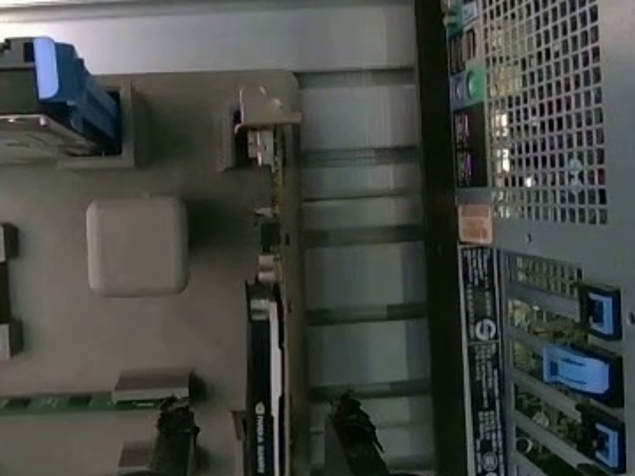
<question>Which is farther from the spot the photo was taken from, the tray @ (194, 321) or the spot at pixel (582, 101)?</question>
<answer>The tray @ (194, 321).</answer>
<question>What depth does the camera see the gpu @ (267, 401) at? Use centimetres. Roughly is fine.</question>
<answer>27cm.</answer>
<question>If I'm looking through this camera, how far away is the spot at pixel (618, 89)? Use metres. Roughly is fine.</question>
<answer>0.21m.</answer>
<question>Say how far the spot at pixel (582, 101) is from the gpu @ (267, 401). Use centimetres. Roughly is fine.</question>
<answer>15cm.</answer>
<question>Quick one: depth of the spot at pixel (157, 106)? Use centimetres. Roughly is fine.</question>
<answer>33cm.</answer>
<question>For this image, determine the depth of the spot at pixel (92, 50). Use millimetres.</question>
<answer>332mm.</answer>
